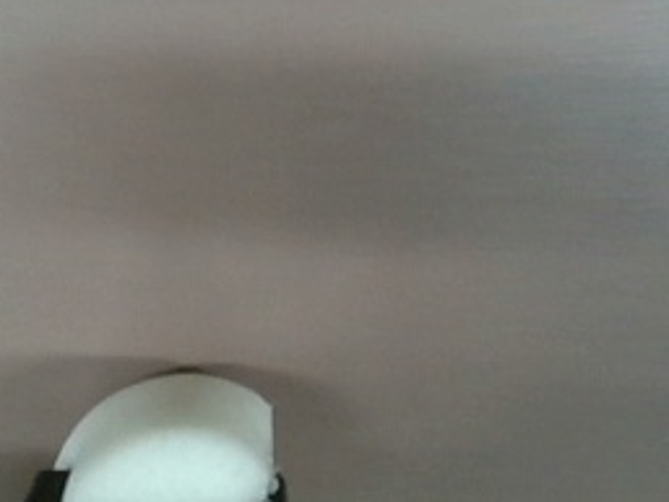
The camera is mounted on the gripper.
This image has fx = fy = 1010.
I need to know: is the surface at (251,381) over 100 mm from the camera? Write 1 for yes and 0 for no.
1
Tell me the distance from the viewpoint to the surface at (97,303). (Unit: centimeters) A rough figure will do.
It's about 16 cm away.
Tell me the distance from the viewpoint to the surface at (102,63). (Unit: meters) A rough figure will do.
Estimated at 0.16 m.
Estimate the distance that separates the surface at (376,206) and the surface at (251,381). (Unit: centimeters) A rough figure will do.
roughly 4 cm
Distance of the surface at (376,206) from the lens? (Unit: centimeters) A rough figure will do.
Somewhere near 17 cm.
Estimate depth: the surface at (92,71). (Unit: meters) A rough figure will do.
Somewhere near 0.16 m.
